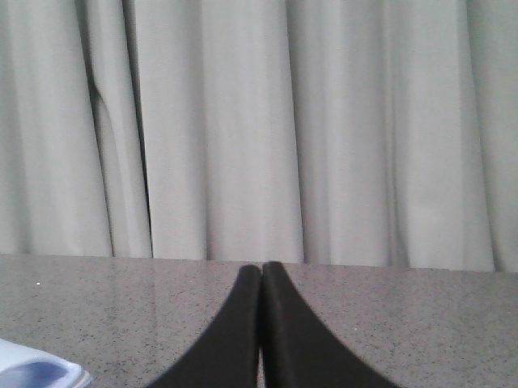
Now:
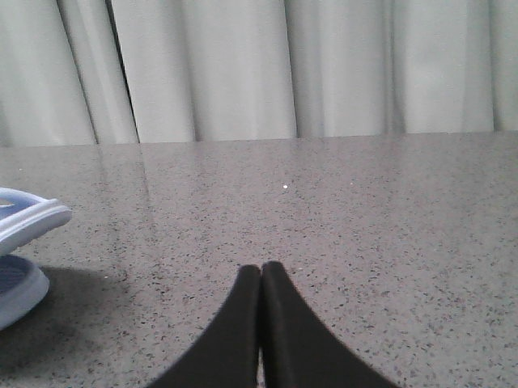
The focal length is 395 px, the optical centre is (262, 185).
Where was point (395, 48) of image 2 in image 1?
[396, 188]
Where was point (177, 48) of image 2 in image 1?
[198, 176]
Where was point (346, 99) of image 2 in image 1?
[352, 230]
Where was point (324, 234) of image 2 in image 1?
out of view
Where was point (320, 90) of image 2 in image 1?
[327, 220]
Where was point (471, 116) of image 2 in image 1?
[471, 256]
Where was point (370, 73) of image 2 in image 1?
[374, 209]
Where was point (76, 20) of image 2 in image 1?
[111, 147]
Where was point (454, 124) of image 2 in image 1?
[455, 261]
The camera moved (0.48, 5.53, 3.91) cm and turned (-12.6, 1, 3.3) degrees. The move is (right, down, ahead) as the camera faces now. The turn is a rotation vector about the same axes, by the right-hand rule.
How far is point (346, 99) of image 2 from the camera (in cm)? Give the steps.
Match in image 1: (352, 230)
Lens distortion: small
With the camera's turn undone = (352, 230) rotated by (12.6, -1, -3.3) degrees = (345, 138)
Parallax in y = 138 − 99 = 39 px
Pixels from centre = 138 − 185 = -47 px
Depth = (focal length × move down − pixels from centre × move ahead) / parallax = (395 × 5.53 − (-47) × 3.91) / 39 = (2184.35 − (-183.77)) / 39 = 2368.12 / 39 = 60.7 cm
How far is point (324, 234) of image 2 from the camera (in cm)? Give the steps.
Match in image 1: out of view, so can't triangulate
Depth ≈ 33.5 cm
